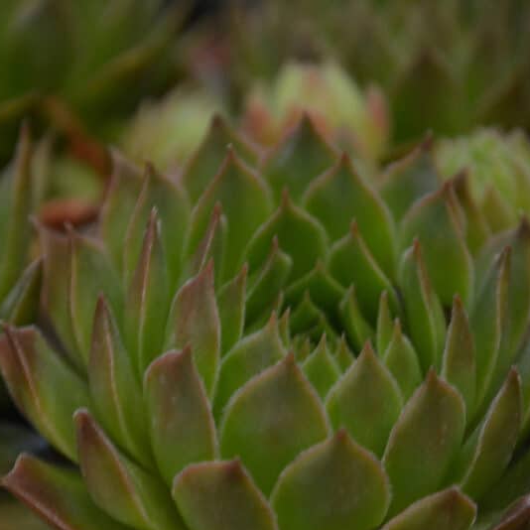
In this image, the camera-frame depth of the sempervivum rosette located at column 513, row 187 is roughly 26.1 centimetres.
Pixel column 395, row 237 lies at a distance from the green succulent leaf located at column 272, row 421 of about 4.4 centimetres.
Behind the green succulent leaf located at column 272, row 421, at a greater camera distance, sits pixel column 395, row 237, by 3.1 centimetres.
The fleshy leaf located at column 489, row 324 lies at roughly 21.6 centimetres from the camera.
